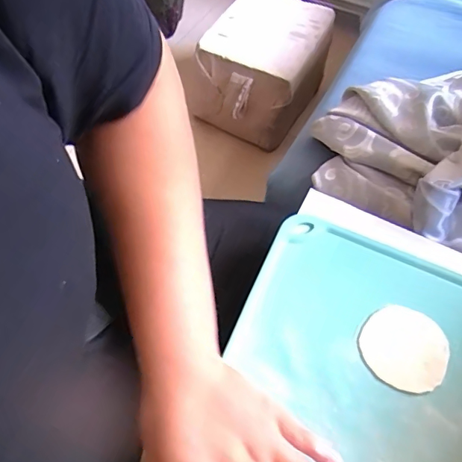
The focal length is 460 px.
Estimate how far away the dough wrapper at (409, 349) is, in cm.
37.4
